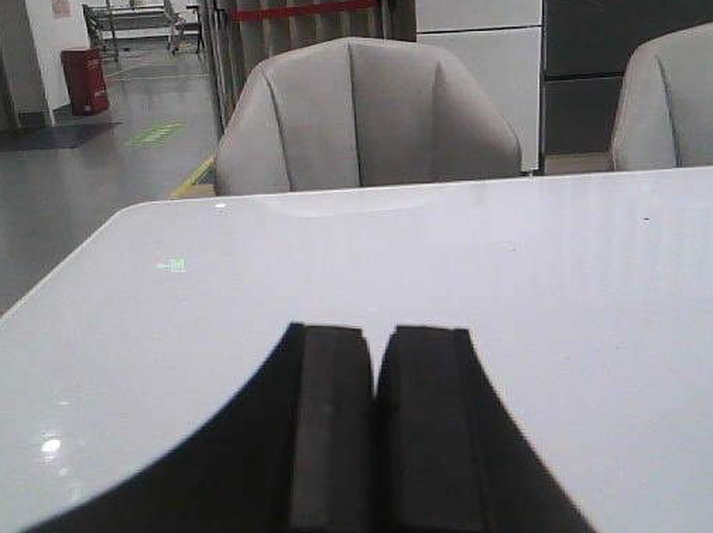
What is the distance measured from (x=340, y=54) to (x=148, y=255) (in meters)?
0.581

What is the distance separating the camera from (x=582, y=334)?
0.517m

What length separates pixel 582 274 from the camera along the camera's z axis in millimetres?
611

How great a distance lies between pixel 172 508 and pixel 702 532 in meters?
0.339

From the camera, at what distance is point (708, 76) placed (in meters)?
1.034

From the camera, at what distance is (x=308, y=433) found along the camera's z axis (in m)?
0.090

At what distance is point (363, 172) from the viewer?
118.7 cm

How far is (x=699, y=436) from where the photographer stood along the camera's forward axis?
1.316 ft

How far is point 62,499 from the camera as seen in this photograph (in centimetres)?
40.2

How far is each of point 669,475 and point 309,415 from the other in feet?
1.125

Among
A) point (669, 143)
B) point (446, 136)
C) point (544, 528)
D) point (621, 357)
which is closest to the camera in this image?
point (544, 528)

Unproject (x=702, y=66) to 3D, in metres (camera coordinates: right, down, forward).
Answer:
(0.529, -0.305, 1.033)

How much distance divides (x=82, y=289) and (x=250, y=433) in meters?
0.639

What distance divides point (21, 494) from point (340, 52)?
92.0cm

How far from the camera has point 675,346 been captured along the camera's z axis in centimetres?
49.1

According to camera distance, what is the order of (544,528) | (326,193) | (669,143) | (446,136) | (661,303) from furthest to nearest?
1. (446,136)
2. (669,143)
3. (326,193)
4. (661,303)
5. (544,528)

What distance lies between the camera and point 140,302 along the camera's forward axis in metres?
0.638

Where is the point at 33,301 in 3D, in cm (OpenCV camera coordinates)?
(-29.9, 3.1, 66.1)

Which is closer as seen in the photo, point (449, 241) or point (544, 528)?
point (544, 528)

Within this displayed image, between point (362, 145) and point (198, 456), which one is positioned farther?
point (362, 145)

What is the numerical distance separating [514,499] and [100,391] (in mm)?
472

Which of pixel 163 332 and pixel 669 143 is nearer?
pixel 163 332

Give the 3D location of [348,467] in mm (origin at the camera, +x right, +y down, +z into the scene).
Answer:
(-1, 24, 86)
